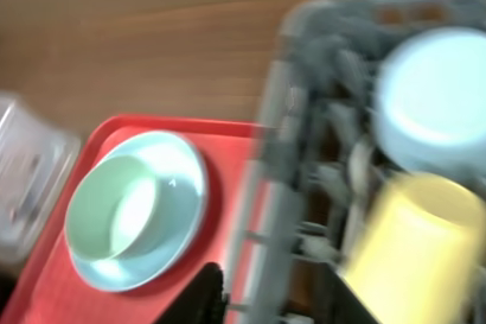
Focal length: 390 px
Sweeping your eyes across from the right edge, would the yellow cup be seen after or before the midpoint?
Before.
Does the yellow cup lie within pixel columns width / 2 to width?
Yes.
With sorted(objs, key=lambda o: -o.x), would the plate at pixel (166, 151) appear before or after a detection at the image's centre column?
After.
